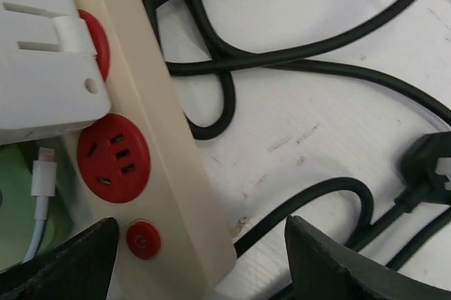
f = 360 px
> If the picture stays fixed, which way must the frame move to put the white plug located at column 11, row 75 in the centre, right or left?
Left
> If someone viewed this photo upside down, would the beige socket strip located at column 178, row 201 look lower than the white plug located at column 11, row 75 to them?
No
> If the beige socket strip located at column 178, row 201 were nudged slightly rightward in the image, would it get farther sideways from the white plug located at column 11, row 75?
Yes
> If paint floods the photo upward from the bottom, does the beige socket strip located at column 178, row 201 stay clear of it longer than the white plug located at column 11, row 75?
No
